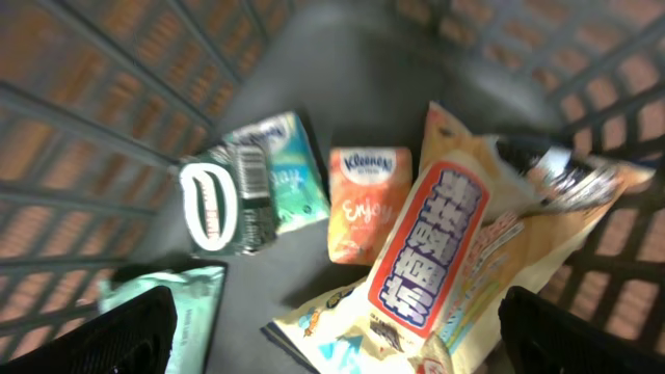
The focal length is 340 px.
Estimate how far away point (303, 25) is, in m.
0.26
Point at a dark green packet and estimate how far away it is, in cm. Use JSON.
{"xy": [230, 213], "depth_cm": 19.1}
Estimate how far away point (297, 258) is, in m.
0.23
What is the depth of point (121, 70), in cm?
14.9
